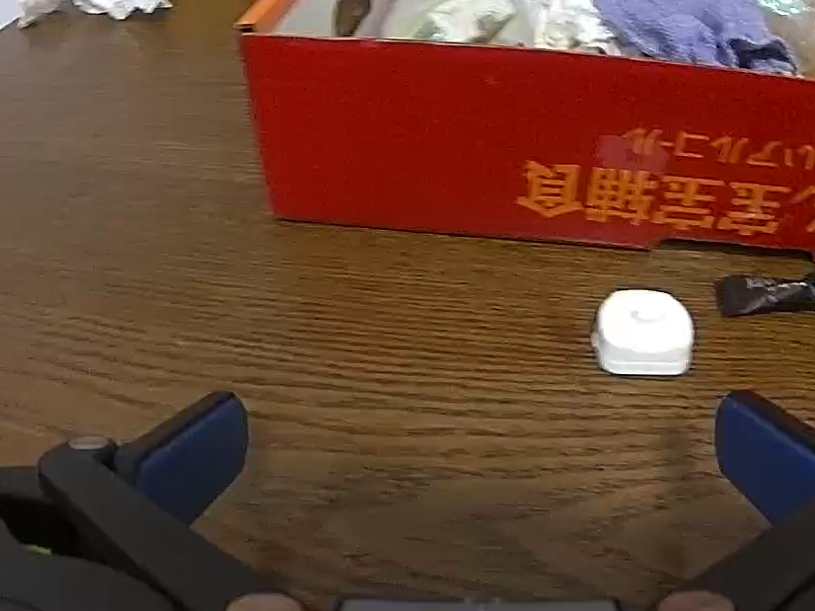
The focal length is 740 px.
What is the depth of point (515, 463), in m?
0.18
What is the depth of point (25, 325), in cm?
20.7
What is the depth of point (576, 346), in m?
0.21
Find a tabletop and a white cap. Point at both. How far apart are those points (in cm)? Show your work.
Tabletop: pixel (91, 267), depth ≈ 23.2 cm
White cap: pixel (643, 334), depth ≈ 20.1 cm
Offset in the image plane ≈ 18.2 cm
Depth offset = 23.2 - 20.1 = 3.1 cm
Total distance = sqrt(offset in the image plane^2 + depth offset^2) = sqrt(18.2^2 + 3.1^2) = 18.5 cm
